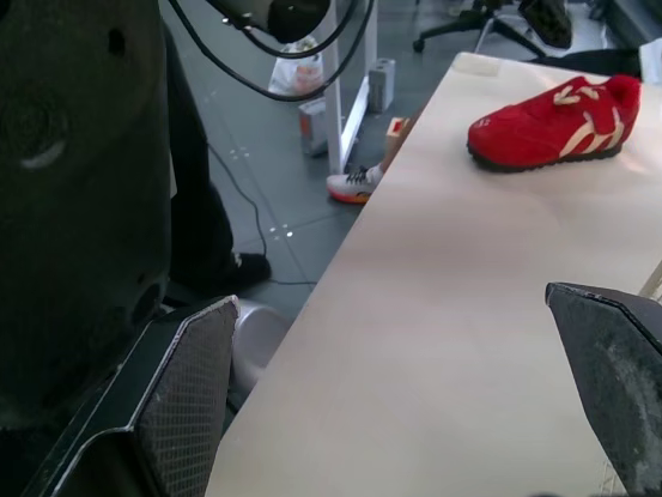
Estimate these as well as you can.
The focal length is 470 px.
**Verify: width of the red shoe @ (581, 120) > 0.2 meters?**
no

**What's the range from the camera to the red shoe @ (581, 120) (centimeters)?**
41.3

